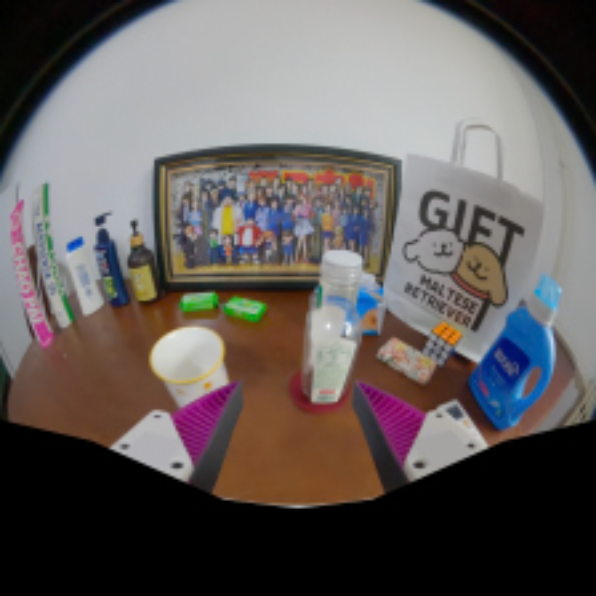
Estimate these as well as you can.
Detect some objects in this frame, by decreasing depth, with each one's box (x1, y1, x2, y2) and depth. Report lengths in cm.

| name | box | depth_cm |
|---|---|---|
| framed group photo | [154, 146, 402, 290] | 49.4 |
| green small packet | [181, 293, 218, 311] | 46.4 |
| green small packet | [224, 295, 266, 322] | 45.8 |
| dark blue pump bottle | [96, 213, 130, 306] | 43.4 |
| brown pump bottle | [128, 221, 160, 303] | 43.3 |
| rubik's cube | [423, 322, 463, 367] | 34.2 |
| white gift bag | [386, 120, 543, 362] | 32.4 |
| red round coaster | [290, 372, 349, 412] | 32.1 |
| white paper cup | [149, 327, 229, 407] | 29.5 |
| clear glass bottle | [301, 250, 362, 404] | 22.6 |

